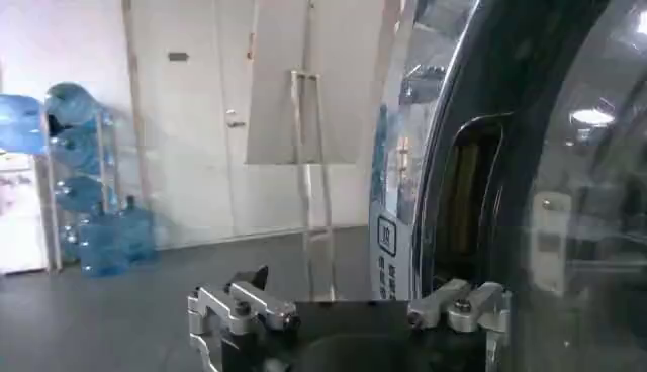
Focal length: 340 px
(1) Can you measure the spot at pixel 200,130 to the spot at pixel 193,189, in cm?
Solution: 57.0 centimetres
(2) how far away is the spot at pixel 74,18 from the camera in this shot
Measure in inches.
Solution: 107.7 inches
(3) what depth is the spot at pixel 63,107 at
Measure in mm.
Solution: 2619 millimetres
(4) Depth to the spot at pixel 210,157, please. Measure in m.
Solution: 3.263 metres
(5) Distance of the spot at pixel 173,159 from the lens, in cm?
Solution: 316.8 centimetres
